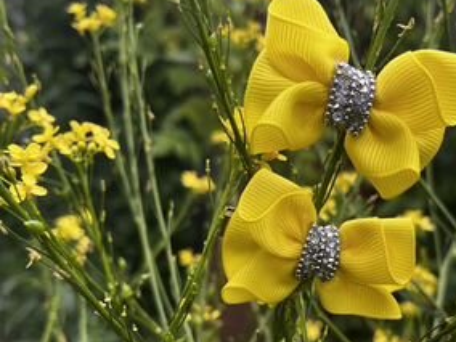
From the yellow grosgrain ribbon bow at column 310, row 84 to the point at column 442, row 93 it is four centimetres.
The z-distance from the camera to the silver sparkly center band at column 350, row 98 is thirty-nine centimetres.
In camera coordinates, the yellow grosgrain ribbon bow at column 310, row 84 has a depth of thirty-nine centimetres.
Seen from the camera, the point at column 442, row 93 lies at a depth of thirty-nine centimetres.
